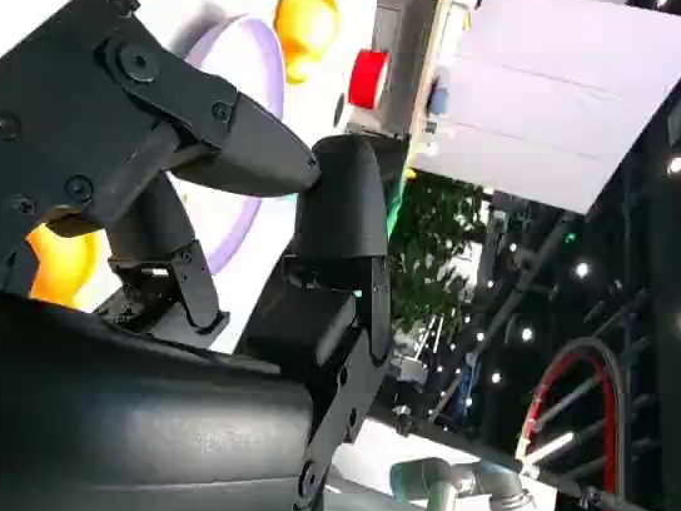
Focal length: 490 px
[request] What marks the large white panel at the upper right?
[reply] Thin, faint lines run across it.
[request] What distance is there between the spot at pixel column 383, row 150 and the plate at column 249, row 67? I need it in feet.
[reply] 2.7
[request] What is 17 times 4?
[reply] It's 68
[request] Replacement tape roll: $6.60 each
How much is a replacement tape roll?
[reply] $6.60 each
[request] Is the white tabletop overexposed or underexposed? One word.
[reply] Overexposed
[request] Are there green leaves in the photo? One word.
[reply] Yes
